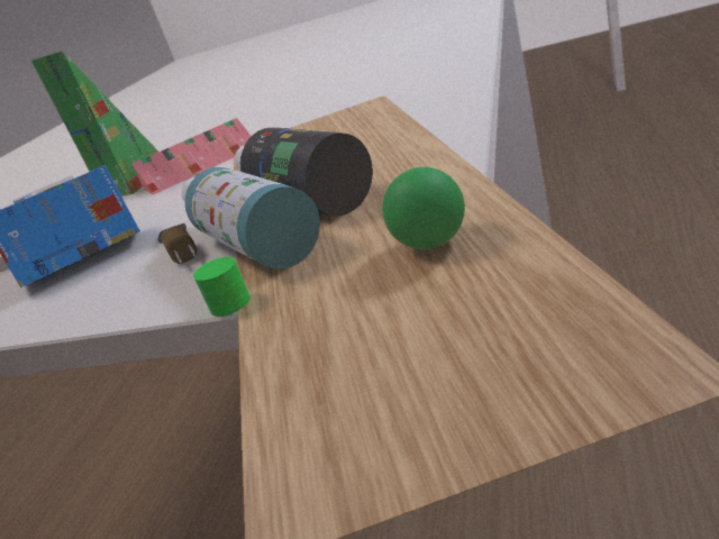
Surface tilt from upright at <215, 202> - 44°
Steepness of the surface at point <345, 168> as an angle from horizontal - 90°
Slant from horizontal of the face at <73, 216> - 73°
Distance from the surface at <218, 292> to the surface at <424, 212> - 15cm
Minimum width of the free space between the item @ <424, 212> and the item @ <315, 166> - 9cm
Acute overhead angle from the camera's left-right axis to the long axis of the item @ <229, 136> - 34°
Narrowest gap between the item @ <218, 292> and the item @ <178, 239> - 8cm
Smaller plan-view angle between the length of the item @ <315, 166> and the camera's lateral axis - 51°
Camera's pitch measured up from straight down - 63°
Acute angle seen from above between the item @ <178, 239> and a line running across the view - 64°
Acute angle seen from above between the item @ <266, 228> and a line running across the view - 54°
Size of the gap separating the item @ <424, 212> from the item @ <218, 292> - 11cm
